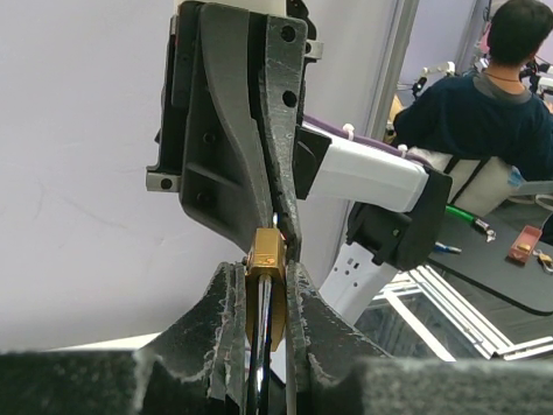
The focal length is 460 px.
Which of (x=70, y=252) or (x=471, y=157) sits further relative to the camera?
(x=471, y=157)

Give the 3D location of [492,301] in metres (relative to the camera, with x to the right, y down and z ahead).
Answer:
(0.499, 0.217, 1.054)

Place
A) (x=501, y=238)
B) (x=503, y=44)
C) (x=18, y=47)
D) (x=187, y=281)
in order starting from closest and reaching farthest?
1. (x=18, y=47)
2. (x=187, y=281)
3. (x=501, y=238)
4. (x=503, y=44)

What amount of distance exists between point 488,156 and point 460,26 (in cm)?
123.6

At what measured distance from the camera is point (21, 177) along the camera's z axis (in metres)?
0.632

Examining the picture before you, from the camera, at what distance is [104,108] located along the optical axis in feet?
2.069

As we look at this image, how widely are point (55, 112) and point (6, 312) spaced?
1.154 ft

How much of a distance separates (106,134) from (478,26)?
2.620 metres

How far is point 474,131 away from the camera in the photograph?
5.421 ft

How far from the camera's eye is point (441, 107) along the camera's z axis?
1667 millimetres

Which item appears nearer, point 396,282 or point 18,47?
point 18,47

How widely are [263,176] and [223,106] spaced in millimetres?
38

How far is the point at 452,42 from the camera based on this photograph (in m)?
2.675

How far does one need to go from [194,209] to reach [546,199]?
11.888 ft

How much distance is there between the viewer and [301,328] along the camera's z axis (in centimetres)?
8.8

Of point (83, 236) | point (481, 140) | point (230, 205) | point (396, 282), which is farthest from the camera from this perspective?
point (481, 140)

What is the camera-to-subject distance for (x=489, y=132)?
1.636m

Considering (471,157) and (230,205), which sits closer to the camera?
(230,205)

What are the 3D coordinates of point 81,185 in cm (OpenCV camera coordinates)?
(-29.0, -3.2, 67.1)

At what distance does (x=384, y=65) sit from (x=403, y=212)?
0.350m

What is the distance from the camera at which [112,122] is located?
644 mm

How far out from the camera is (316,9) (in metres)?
0.674

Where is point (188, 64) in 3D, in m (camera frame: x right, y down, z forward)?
(-0.042, -0.068, 0.219)
